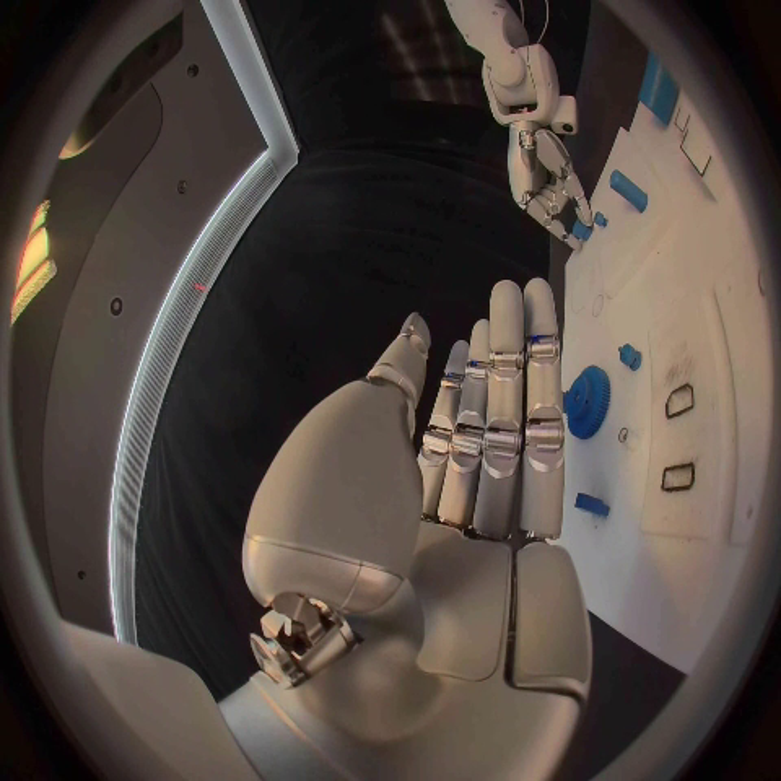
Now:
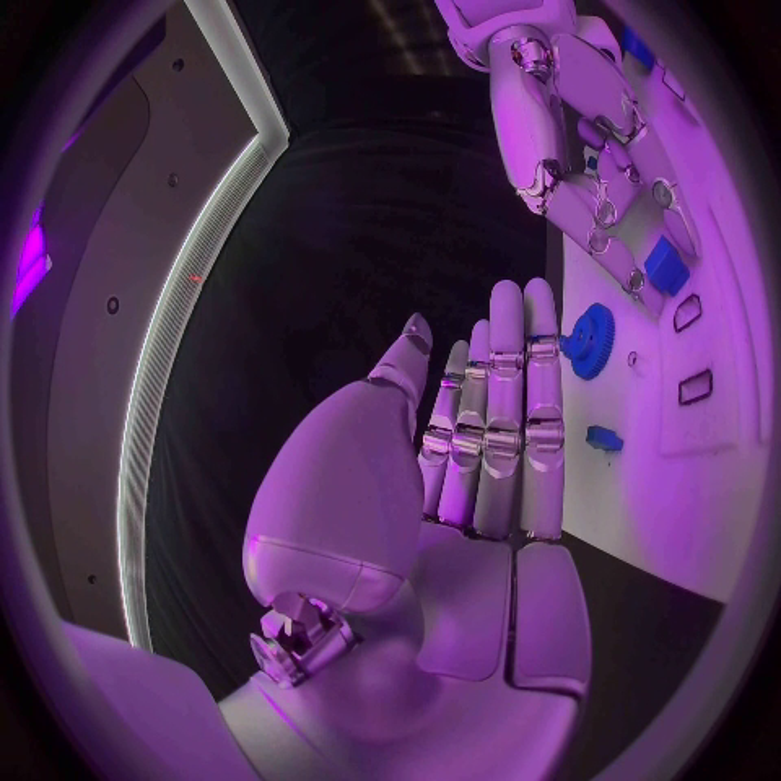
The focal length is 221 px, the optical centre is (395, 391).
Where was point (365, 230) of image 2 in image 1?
[370, 252]
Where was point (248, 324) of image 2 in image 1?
[250, 337]
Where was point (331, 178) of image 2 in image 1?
[338, 196]
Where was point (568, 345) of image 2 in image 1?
[565, 403]
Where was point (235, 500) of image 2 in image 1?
[230, 511]
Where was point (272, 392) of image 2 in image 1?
[271, 409]
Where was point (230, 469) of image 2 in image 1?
[226, 480]
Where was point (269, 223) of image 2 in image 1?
[275, 236]
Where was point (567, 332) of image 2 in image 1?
[565, 379]
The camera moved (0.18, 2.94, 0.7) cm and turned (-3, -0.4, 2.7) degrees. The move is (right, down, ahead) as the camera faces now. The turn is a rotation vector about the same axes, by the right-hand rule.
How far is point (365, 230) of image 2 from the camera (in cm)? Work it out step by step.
In image 1: (370, 252)
Lens distortion: too large to triangulate
Depth by eye ≈ 74.3 cm
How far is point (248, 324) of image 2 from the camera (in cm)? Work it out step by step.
In image 1: (250, 337)
Lens distortion: too large to triangulate
Depth by eye ≈ 78.6 cm
